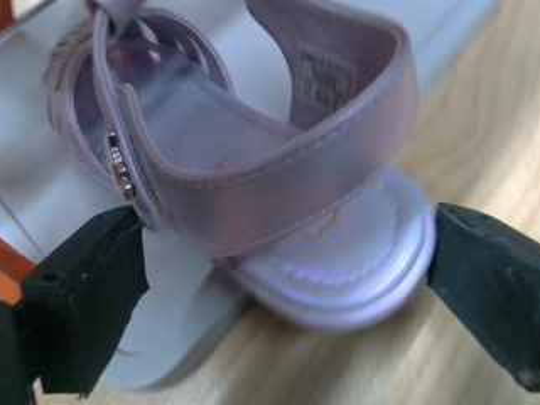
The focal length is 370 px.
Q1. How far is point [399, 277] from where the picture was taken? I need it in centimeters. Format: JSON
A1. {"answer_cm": 9.5}

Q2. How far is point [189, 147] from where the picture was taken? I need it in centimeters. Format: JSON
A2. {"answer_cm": 13.8}

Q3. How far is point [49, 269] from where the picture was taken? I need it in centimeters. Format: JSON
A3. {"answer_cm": 6.6}

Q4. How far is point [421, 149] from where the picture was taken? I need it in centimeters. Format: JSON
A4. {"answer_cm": 14.2}

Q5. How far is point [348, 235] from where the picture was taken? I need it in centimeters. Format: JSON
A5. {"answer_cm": 11.2}

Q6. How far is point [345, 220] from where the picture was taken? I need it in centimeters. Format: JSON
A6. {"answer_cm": 11.4}

